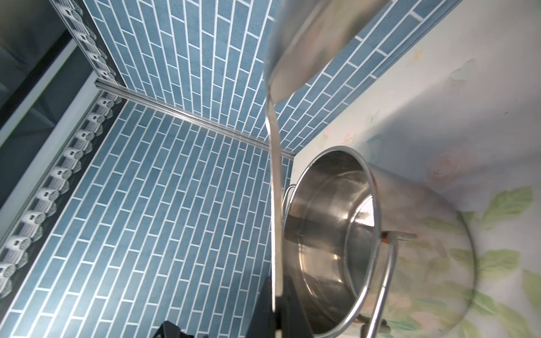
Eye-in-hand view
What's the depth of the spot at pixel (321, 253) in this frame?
16.9 inches
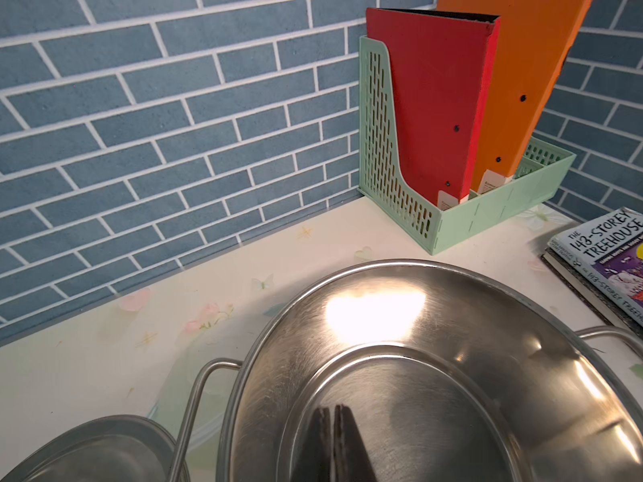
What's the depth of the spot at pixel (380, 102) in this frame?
18.8 inches
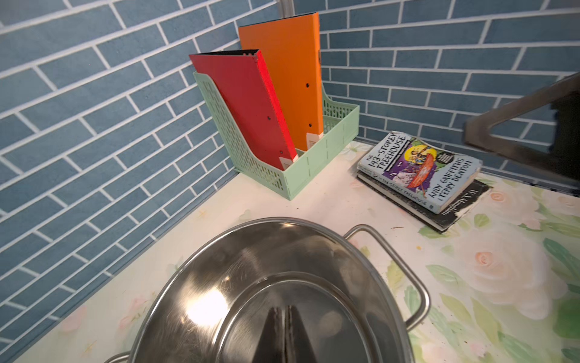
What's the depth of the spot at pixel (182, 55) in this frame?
18.1 inches
